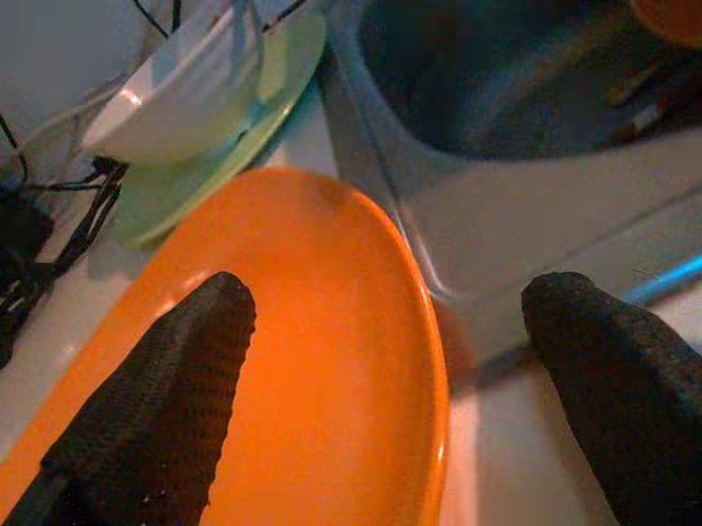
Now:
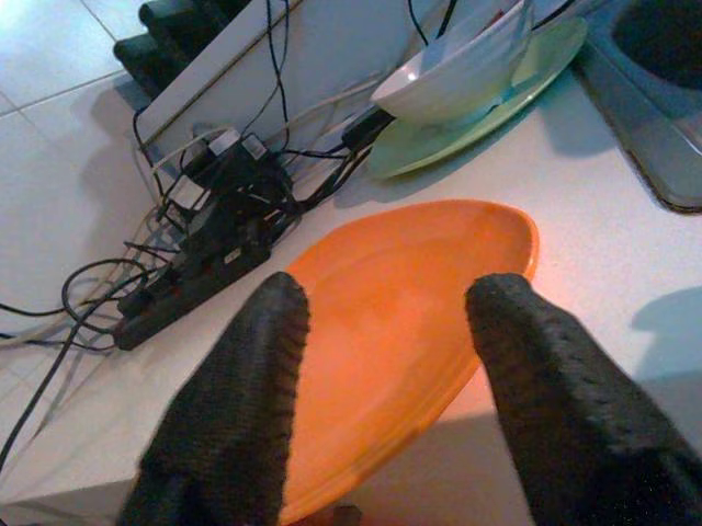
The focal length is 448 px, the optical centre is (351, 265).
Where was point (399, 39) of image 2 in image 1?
[133, 31]
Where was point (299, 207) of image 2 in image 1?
[47, 273]
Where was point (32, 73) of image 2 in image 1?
out of view
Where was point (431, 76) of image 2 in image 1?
[136, 118]
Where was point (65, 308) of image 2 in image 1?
out of view
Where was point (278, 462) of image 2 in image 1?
on the gripper
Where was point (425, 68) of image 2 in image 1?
[158, 80]
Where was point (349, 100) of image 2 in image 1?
[92, 112]
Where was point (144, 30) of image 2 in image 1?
out of view
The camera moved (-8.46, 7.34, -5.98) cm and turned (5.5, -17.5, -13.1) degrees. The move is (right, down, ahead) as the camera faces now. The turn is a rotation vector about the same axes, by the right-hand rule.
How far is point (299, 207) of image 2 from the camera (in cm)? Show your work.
In image 1: (47, 273)
Lens distortion: small
Corrected for the turn = (47, 273) rotated by (-5.5, 17.5, 13.1) degrees = (217, 267)
Parallax in x = 217 - 299 = -82 px
Pixels from centre = 217 - 351 = -134 px
Depth = (focal length × move right - pixels from centre × move ahead) / parallax = (448 × (-8.46) - (-134) × (-5.98)) / (-82) = (-3790.08 - 801.32) / (-82) = -4591.4 / (-82) = 56.0 cm
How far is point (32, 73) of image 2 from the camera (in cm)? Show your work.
In image 1: out of view, so can't triangulate
Depth ≈ 71.4 cm
